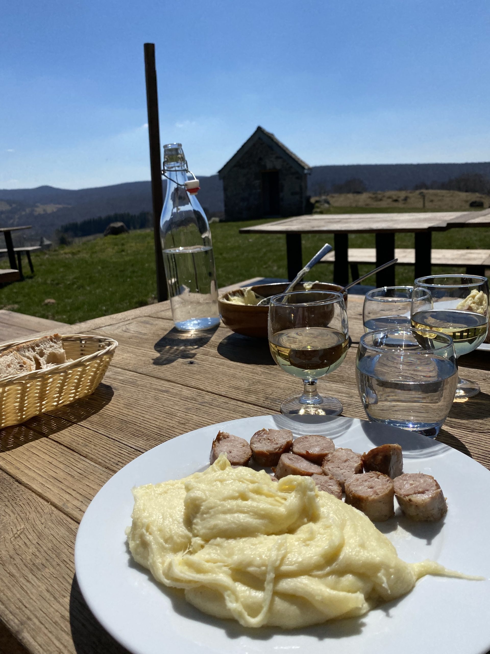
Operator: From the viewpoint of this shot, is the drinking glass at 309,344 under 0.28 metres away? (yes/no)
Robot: No
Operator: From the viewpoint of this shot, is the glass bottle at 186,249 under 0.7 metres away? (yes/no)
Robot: No
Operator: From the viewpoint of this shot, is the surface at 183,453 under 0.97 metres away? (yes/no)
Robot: Yes
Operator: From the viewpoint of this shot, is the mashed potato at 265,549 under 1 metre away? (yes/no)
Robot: Yes
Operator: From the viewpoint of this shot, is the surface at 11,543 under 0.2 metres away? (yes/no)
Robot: No
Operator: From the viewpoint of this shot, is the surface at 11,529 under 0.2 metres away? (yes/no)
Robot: No
